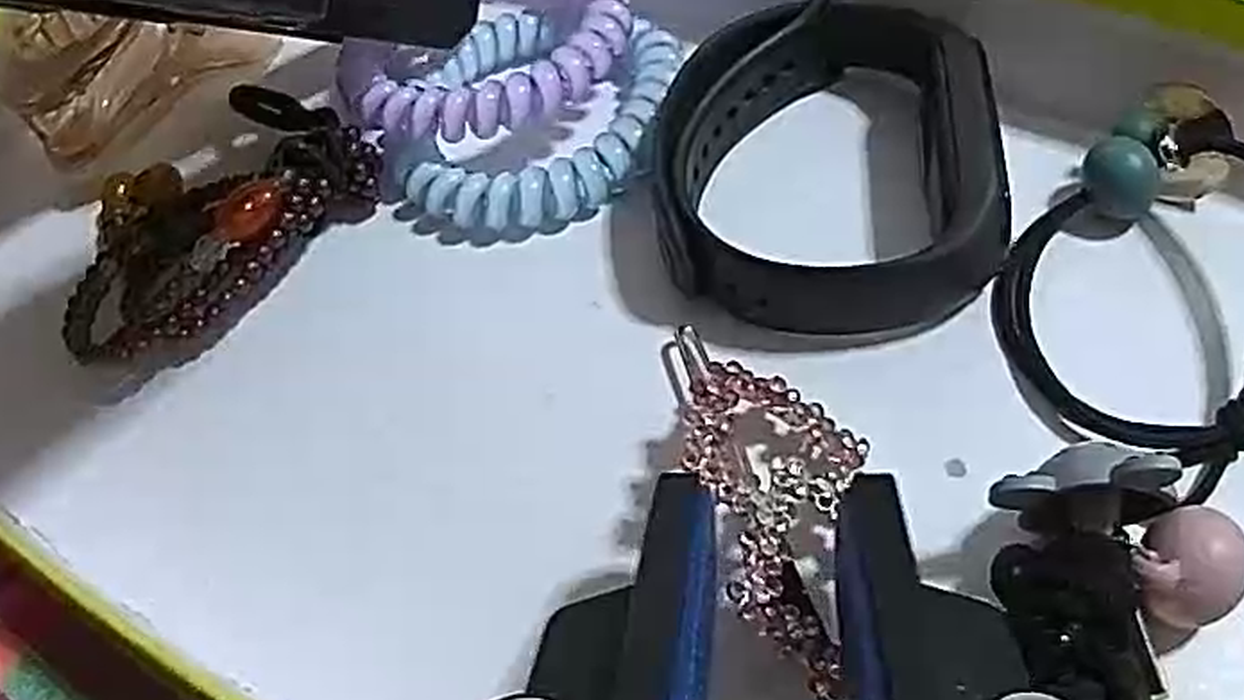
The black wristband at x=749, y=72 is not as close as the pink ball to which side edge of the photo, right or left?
right
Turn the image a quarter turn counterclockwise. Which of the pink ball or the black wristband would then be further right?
the pink ball
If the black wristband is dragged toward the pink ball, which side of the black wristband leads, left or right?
right
